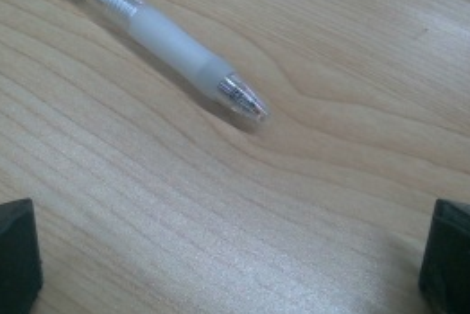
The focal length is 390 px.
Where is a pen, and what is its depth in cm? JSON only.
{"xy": [174, 42], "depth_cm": 12.1}
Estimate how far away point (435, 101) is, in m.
0.123
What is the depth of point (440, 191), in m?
0.109
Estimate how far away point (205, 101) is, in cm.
12.3
